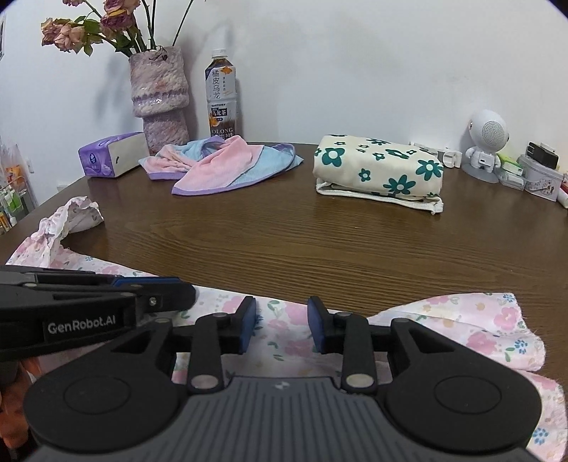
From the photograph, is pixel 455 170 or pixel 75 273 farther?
pixel 455 170

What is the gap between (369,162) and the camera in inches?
10.93

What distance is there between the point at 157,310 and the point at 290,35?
530mm

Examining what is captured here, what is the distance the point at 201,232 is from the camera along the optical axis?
25.4 centimetres

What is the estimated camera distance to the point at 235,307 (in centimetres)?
16.7

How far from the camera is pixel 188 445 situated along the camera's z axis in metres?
0.035

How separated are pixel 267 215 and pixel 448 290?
0.188m

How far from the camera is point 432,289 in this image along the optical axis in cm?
18.0

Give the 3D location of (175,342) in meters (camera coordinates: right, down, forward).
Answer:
(-0.038, 0.035, 0.082)

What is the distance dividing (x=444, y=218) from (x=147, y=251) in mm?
320

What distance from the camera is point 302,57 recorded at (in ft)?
1.416

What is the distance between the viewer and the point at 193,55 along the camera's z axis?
479mm

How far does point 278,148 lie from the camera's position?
16.70 inches

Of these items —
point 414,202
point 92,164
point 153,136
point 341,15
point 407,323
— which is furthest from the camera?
point 153,136

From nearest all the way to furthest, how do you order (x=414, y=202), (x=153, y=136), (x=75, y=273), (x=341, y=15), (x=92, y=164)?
(x=75, y=273) < (x=414, y=202) < (x=341, y=15) < (x=92, y=164) < (x=153, y=136)

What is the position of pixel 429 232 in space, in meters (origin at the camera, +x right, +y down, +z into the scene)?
(0.149, -0.008, 0.243)

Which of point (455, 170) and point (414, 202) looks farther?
point (455, 170)

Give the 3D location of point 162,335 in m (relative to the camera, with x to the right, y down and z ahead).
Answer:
(-0.039, 0.030, 0.075)

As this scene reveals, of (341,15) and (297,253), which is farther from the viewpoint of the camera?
(341,15)

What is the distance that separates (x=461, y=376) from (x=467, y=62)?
557 mm

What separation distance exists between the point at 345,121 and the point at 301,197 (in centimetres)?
27.6

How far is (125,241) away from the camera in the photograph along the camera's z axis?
0.807 feet
